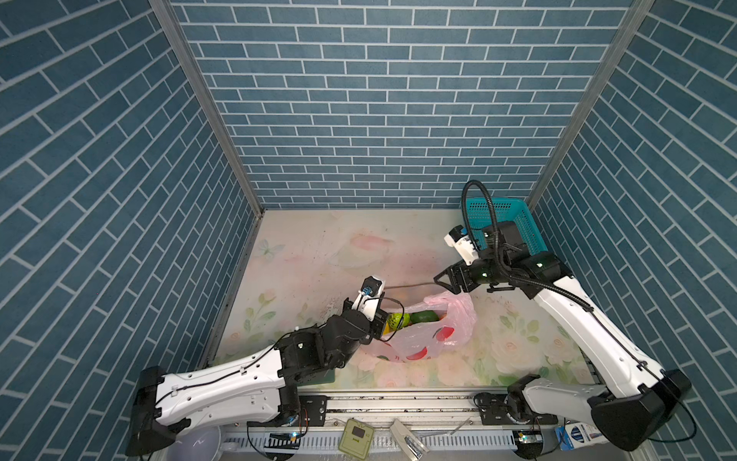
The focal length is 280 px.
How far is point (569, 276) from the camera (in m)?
0.494
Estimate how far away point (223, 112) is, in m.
0.941
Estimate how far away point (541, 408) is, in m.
0.612
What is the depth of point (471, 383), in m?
0.803
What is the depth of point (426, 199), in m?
1.245
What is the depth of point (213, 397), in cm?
43.9
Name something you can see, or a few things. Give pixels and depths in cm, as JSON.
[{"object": "grey remote device", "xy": [398, 428], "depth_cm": 70.7}]
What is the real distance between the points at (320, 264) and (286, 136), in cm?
48.0
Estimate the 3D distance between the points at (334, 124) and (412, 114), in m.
0.266
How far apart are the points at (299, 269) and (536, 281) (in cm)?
80.9
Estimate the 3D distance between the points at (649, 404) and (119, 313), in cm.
94.5
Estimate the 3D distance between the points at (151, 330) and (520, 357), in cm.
99.8
